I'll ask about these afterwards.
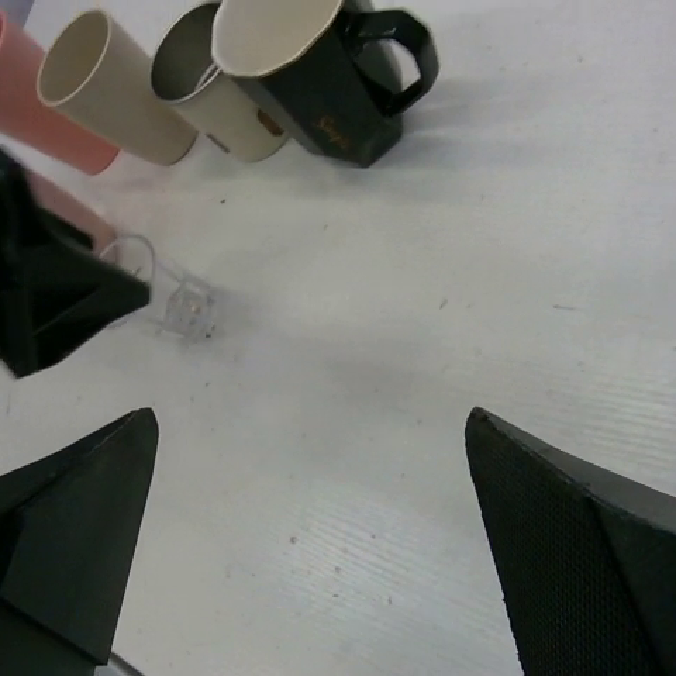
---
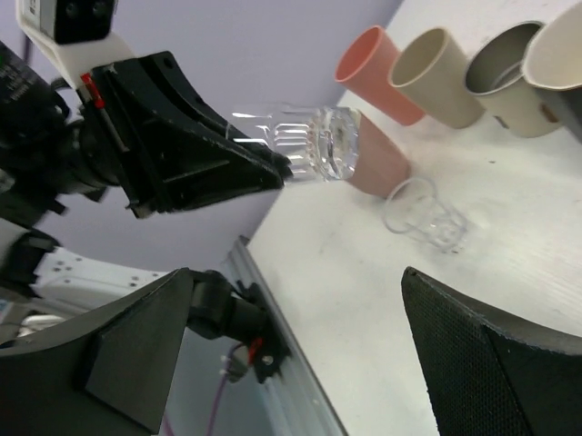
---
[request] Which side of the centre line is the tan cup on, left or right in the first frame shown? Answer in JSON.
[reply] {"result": "left"}
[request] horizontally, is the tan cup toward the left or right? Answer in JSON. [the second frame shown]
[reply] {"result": "right"}
